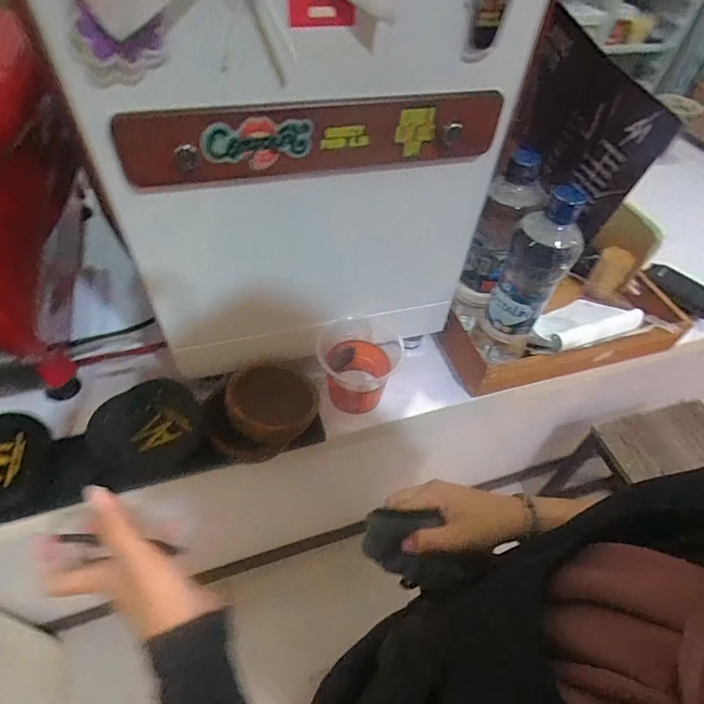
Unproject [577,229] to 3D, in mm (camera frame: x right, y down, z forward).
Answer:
(209, -113, 419)

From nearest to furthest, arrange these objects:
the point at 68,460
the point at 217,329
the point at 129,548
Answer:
the point at 129,548 < the point at 217,329 < the point at 68,460

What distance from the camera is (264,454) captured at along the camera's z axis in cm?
47.9

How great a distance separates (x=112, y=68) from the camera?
0.895 ft

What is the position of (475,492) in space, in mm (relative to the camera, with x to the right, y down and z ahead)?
(111, 127, 402)

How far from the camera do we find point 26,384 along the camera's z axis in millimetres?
526

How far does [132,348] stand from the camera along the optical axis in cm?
56.8

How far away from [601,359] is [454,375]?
0.189 m

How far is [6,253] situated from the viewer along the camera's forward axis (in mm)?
409

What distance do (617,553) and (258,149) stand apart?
32.4cm

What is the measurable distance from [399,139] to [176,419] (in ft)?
1.099

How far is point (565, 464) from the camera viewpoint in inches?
54.34

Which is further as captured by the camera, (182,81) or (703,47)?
(703,47)

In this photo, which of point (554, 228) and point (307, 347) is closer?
point (554, 228)

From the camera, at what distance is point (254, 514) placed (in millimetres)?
1204

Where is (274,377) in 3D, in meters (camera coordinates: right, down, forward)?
(-0.084, 0.028, 0.489)

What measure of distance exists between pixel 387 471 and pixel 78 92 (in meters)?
1.193

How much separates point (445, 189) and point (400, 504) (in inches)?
11.10

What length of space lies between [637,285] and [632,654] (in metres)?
0.665

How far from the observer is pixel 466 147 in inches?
14.50

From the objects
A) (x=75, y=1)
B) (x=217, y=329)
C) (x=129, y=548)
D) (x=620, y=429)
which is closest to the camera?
(x=75, y=1)

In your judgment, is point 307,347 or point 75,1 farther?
point 307,347

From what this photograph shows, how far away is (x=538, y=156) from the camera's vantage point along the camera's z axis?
44.2 cm
